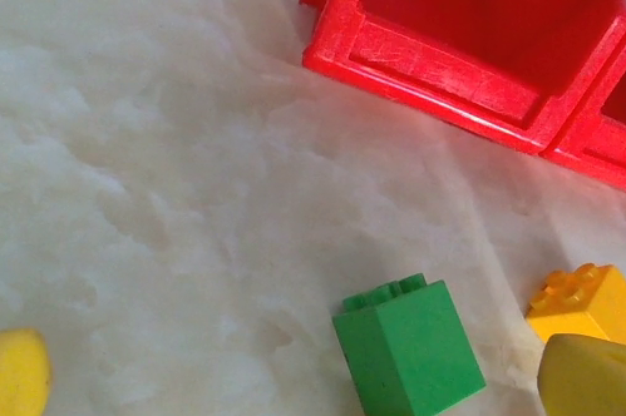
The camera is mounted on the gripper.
lateral and vertical fingertip move to the green lego located at 414,367: right: 0.039 m / down: 0.053 m
fingertips to the yellow brick located at 592,301: 0.162 m
